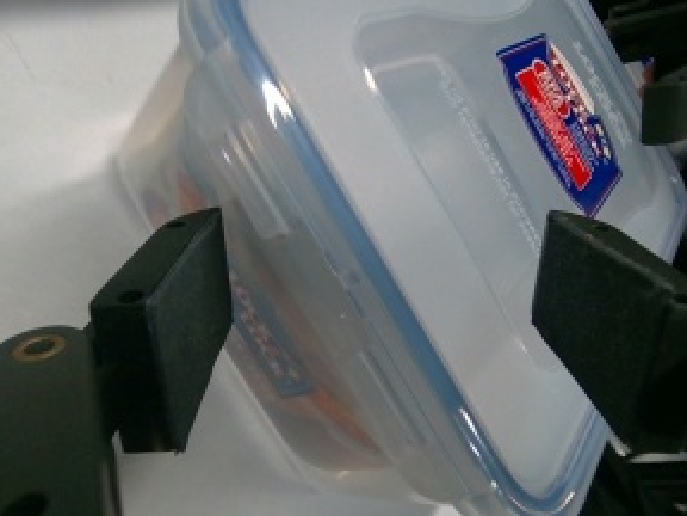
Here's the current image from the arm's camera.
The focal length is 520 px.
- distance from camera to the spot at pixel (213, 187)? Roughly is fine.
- Around 101 mm.
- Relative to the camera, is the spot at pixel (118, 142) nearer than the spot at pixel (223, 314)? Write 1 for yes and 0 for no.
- 0
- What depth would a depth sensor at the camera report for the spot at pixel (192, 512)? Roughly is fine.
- The camera is 118 mm from the spot at pixel (192, 512).
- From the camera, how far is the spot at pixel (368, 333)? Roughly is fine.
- Roughly 97 mm from the viewpoint.
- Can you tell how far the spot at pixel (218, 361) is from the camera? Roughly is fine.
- 134 mm from the camera.
